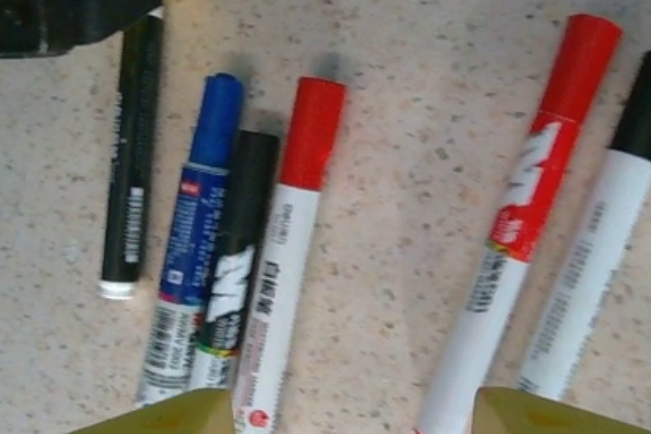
Looking at a see-through print of this image from behind, is the red-capped white pen at [289, 262] to the left or right of the blue pen at [191, 232]?

Left

After the wrist spins the camera 180 degrees about its viewing axis, where does the black-capped white pen at [604, 239] appear, right or left?

Left

If the black-capped white pen at [604, 239] were pushed a little toward the left edge of the frame, would it get farther from the centre?

No

To move the view from the red-capped white pen at [289, 262] over to the thin black pen at [131, 168], should the camera pan left or right?

Left

If the blue pen at [191, 232] and the red pen at [525, 228] were swept leftward together in the camera's view, which of the red pen at [525, 228] or the blue pen at [191, 232] would be at the back, liable to be bumped from behind?

The red pen

